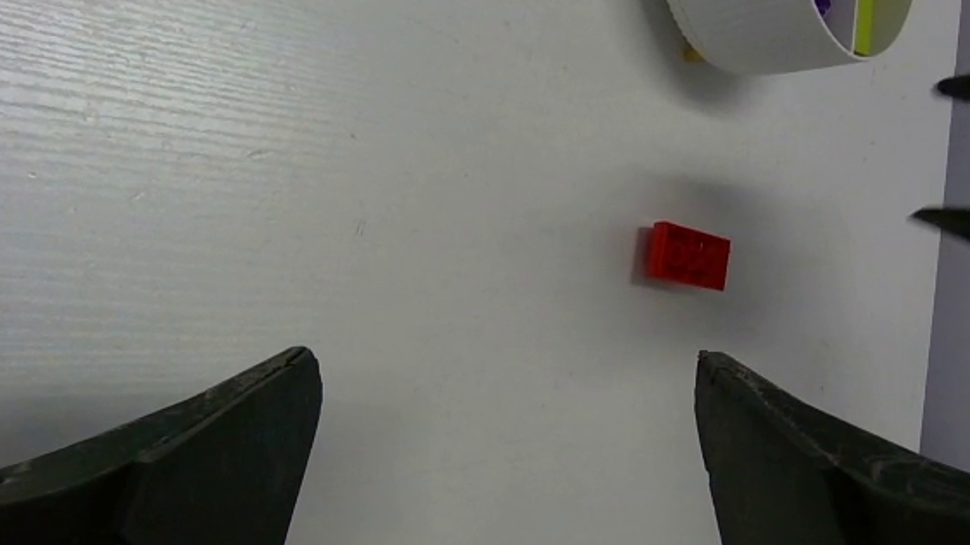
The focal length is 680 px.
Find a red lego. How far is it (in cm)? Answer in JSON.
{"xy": [686, 256], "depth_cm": 38.7}
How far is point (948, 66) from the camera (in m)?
0.674
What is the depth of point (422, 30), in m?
0.290
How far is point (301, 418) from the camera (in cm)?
13.8
